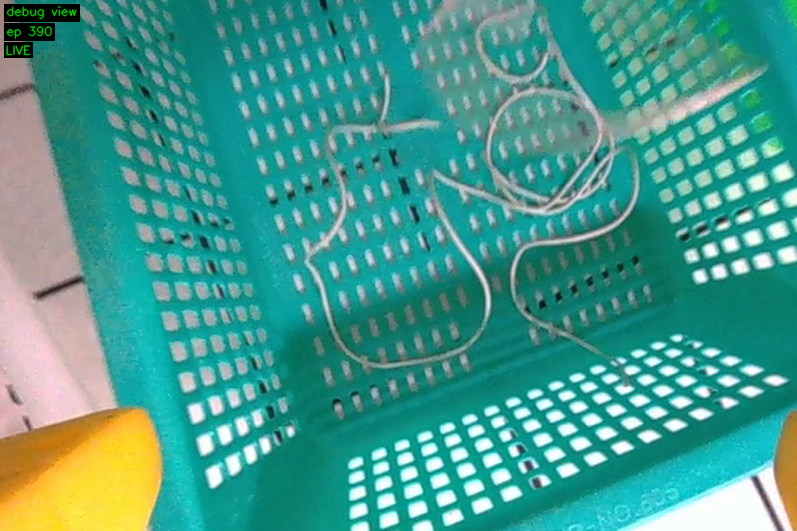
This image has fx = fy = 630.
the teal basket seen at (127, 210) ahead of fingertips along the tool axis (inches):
5
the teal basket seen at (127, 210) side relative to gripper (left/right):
left
